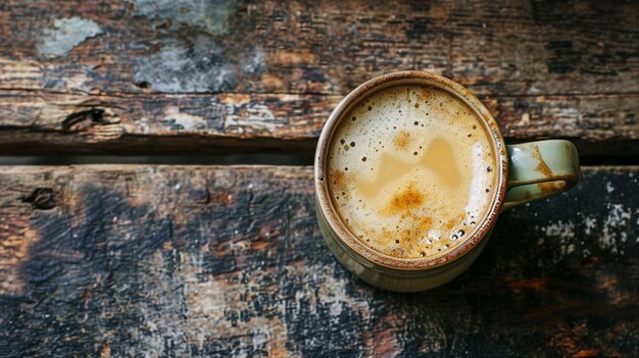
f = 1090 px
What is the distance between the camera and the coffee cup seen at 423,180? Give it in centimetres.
49.9cm
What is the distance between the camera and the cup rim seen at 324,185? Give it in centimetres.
48.9cm
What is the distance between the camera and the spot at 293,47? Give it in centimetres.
55.5cm
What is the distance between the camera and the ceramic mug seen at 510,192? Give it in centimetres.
48.9cm
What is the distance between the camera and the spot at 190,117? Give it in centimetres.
54.7cm
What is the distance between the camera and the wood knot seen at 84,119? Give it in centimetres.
54.8cm
